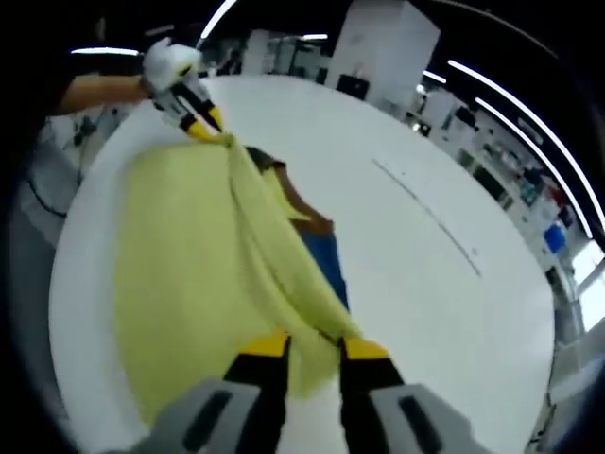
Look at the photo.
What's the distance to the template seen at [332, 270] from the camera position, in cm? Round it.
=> Its depth is about 17 centimeters.
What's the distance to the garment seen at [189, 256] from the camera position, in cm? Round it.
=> Its depth is about 14 centimeters.
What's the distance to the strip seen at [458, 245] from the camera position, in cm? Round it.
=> Its depth is about 25 centimeters.
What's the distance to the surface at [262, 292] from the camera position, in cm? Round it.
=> Its depth is about 13 centimeters.
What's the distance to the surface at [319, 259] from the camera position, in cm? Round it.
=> Its depth is about 17 centimeters.
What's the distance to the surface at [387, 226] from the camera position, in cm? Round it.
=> Its depth is about 23 centimeters.
